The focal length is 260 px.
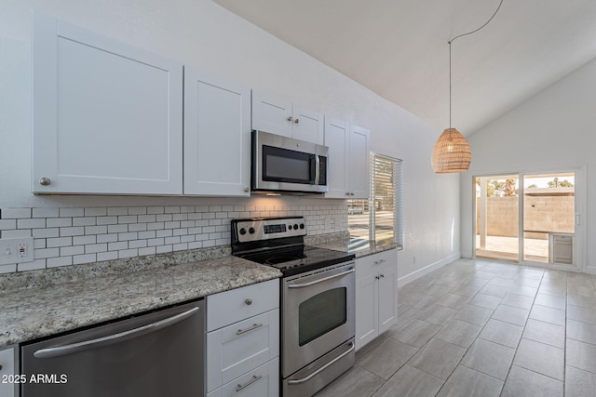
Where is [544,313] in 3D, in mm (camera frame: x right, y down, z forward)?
(2990, 1402, 3188)

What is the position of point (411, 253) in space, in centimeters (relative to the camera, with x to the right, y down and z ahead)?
(190, 92, 440)

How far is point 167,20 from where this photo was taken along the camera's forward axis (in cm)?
180

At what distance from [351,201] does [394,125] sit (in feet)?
5.33

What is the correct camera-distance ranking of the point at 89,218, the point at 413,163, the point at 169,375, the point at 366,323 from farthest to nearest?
1. the point at 413,163
2. the point at 366,323
3. the point at 89,218
4. the point at 169,375

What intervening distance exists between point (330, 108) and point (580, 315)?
3.85 m

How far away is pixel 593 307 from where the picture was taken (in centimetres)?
336

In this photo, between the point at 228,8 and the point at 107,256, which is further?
the point at 228,8

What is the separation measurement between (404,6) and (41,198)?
3.11 meters

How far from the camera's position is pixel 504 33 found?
3.29 m

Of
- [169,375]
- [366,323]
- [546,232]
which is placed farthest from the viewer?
[546,232]

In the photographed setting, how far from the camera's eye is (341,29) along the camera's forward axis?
249 centimetres

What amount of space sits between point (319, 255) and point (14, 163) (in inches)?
73.8

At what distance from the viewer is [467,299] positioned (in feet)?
12.0

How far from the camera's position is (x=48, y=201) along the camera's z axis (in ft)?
4.54

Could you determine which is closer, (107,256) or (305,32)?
(107,256)

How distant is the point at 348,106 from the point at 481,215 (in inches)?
208

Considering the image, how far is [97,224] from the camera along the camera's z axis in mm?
1519

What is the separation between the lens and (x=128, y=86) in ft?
4.39

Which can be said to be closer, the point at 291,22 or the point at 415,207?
the point at 291,22

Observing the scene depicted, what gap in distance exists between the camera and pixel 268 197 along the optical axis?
92.4 inches

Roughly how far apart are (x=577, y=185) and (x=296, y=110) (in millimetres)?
6112

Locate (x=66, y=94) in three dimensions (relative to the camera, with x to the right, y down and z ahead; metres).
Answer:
(-1.04, -0.47, 1.18)
